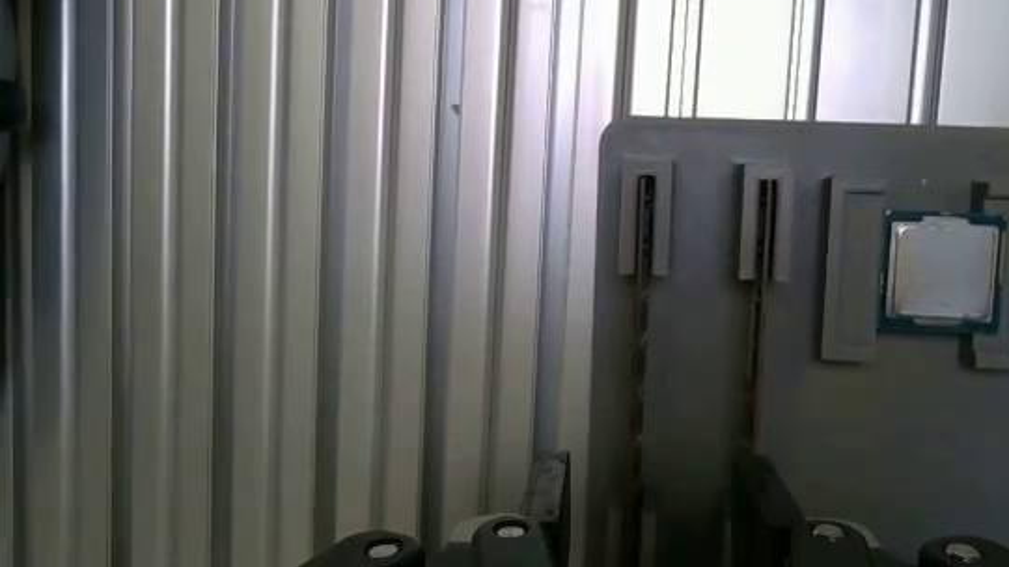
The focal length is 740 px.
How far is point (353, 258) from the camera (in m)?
0.257
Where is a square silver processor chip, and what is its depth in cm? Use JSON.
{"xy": [942, 258], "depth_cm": 22.1}
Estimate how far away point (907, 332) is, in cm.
23.4
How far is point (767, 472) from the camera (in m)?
0.143
